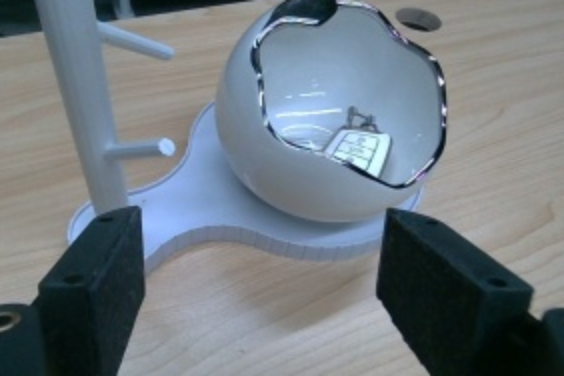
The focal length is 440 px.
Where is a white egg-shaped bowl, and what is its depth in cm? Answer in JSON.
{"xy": [321, 59], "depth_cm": 28.4}
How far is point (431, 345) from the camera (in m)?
0.081
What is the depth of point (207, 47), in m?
0.411
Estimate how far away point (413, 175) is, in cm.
24.0
